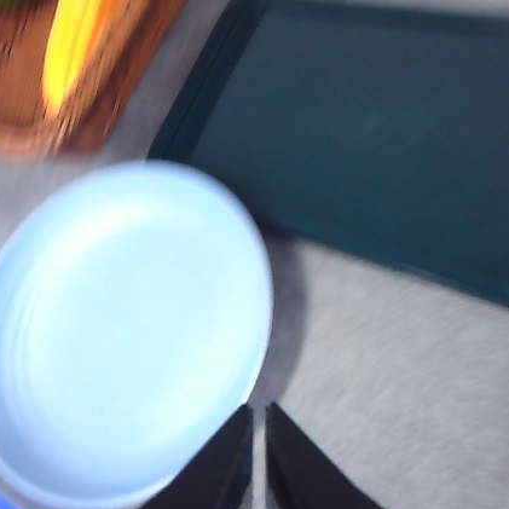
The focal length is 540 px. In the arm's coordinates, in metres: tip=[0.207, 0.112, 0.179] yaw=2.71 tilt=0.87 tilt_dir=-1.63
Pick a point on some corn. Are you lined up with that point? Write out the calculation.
Corn: pixel (75, 50)
Going straight down, the gripper lands at: (386, 480)
Offset right in the picture ≈ -0.160 m
Offset up in the picture ≈ 0.256 m
Picture right, in the arm's axes = (cos(yaw), sin(yaw)) = (cos(2.71), sin(2.71)) = (-0.908, 0.418)
Picture up, in the arm's axes = (-sin(yaw), cos(yaw)) = (-0.418, -0.908)
Move = offset right * picture right + offset up * picture up = -0.160 * (-0.908, 0.418) + 0.256 * (-0.418, -0.908) = (0.038, -0.299) m
Target = tip + move = (0.207, 0.112) + (0.038, -0.299) = (0.245, -0.187) m
Distance to move = sqrt(0.038^2 + (-0.299)^2) = 0.301 m
Lined up (within 0.02 m)? 0.301 >= 0.02, so no
